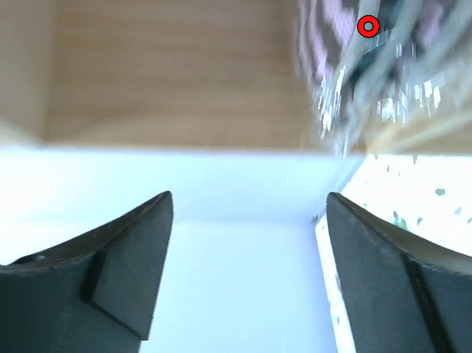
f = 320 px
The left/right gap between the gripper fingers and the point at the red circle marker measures 0.04 m right.
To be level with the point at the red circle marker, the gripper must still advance 0.03 m.
